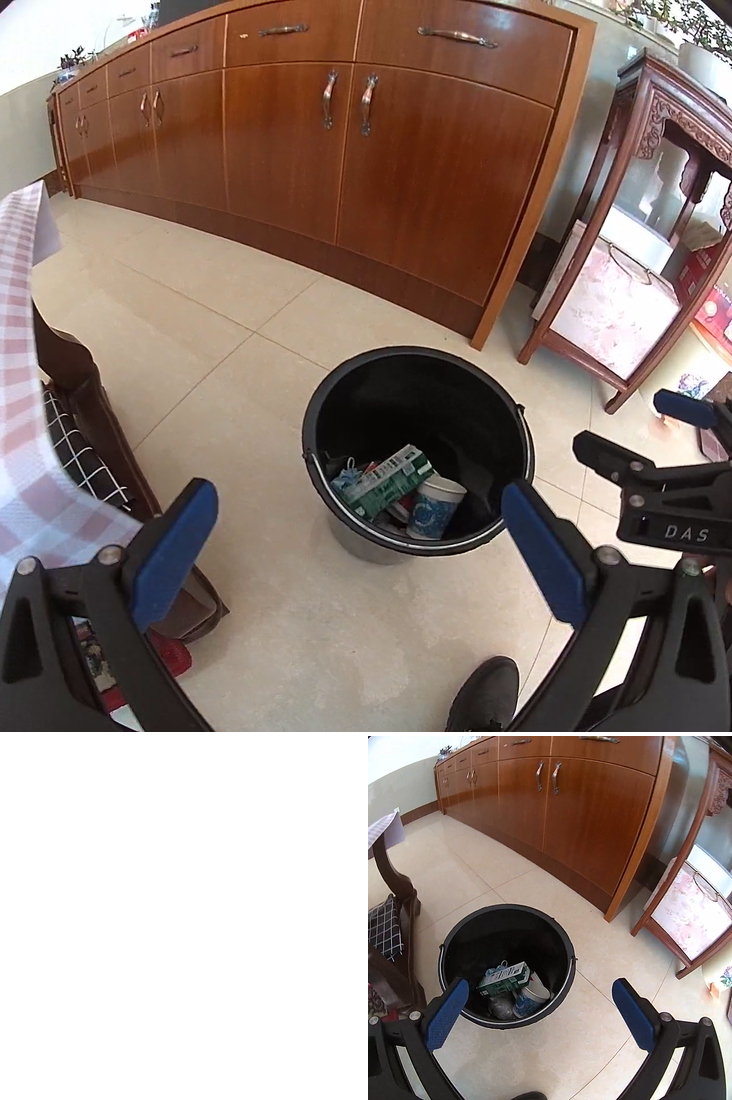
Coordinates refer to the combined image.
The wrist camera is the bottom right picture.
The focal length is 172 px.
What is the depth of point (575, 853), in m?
0.608
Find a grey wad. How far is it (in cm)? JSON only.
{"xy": [500, 1006], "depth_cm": 40.7}
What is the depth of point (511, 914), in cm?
36.0
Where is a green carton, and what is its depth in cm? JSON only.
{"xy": [504, 979], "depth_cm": 38.3}
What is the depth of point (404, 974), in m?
0.375
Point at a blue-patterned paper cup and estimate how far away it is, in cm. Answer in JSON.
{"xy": [529, 999], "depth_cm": 37.4}
